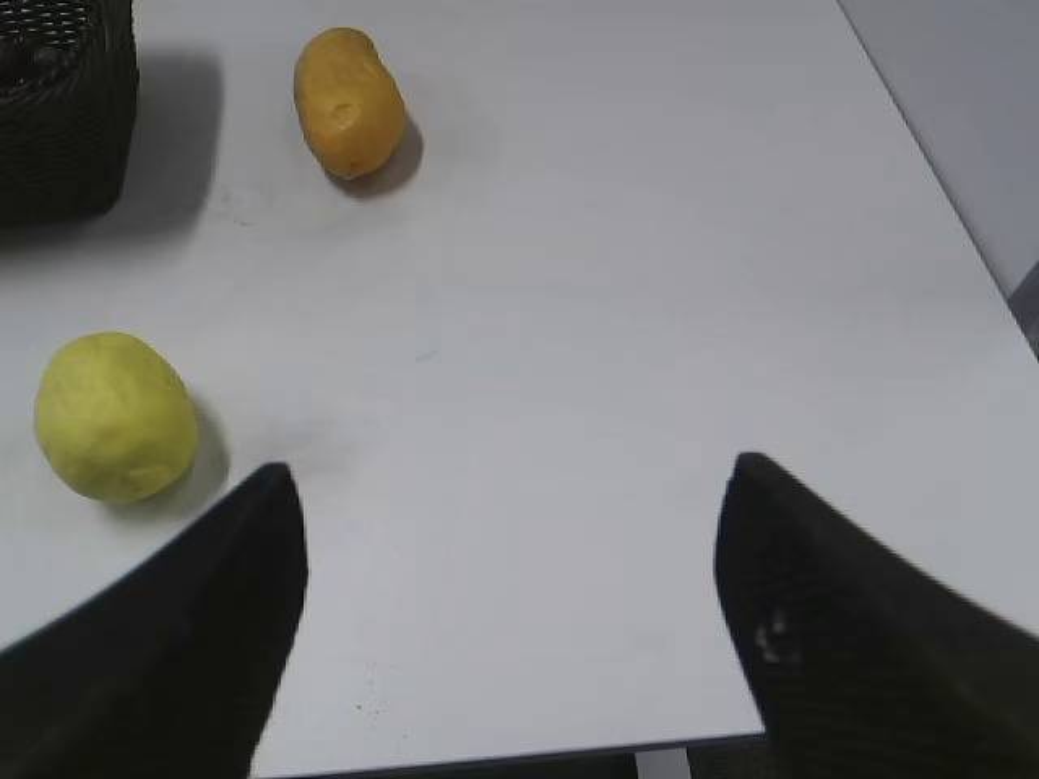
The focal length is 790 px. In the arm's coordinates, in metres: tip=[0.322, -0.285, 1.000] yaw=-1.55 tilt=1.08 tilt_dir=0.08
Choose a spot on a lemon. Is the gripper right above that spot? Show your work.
Lemon: at (114, 416)
Where the gripper would land: (570, 776)
Offset right in the picture ≈ -0.169 m
Offset up in the picture ≈ 0.122 m
Picture right, in the arm's axes = (cos(yaw), sin(yaw)) = (cos(-1.55), sin(-1.55)) = (0.021, -1.000)
Picture up, in the arm's axes = (-sin(yaw), cos(yaw)) = (1.000, 0.021)
Move = offset right * picture right + offset up * picture up = -0.169 * (0.021, -1.000) + 0.122 * (1.000, 0.021) = (0.118, 0.172) m
Target = tip + move = (0.322, -0.285) + (0.118, 0.172) = (0.440, -0.113) m
Distance to move = sqrt(0.118^2 + 0.172^2) = 0.209 m
Lined up (within 0.02 m)? 0.209 >= 0.02, so no
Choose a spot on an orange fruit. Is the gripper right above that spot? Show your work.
Orange fruit: at (349, 103)
Where the gripper would land: (570, 776)
Offset right in the picture ≈ -0.094 m
Offset up in the picture ≈ 0.301 m
Picture right, in the arm's axes = (cos(yaw), sin(yaw)) = (cos(-1.55), sin(-1.55)) = (0.021, -1.000)
Picture up, in the arm's axes = (-sin(yaw), cos(yaw)) = (1.000, 0.021)
Move = offset right * picture right + offset up * picture up = -0.094 * (0.021, -1.000) + 0.301 * (1.000, 0.021) = (0.299, 0.100) m
Target = tip + move = (0.322, -0.285) + (0.299, 0.100) = (0.621, -0.185) m
Distance to move = sqrt(0.299^2 + 0.100^2) = 0.315 m
Lined up (within 0.02 m)? 0.315 >= 0.02, so no
